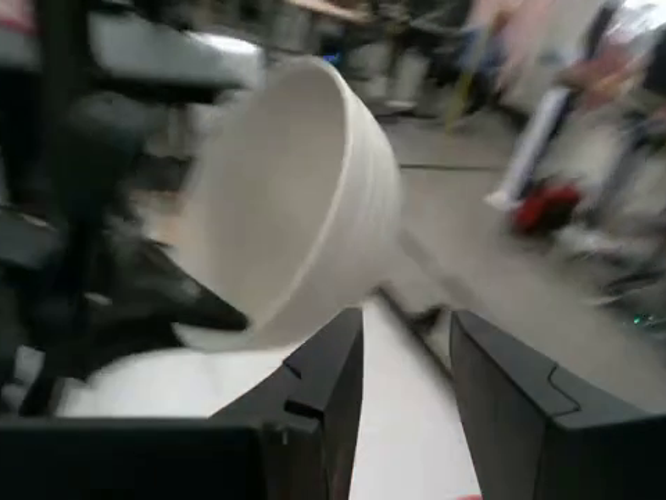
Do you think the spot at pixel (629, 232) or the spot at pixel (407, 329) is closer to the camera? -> spot at pixel (407, 329)
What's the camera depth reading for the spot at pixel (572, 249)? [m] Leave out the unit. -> 2.96
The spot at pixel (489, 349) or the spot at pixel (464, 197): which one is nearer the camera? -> spot at pixel (489, 349)
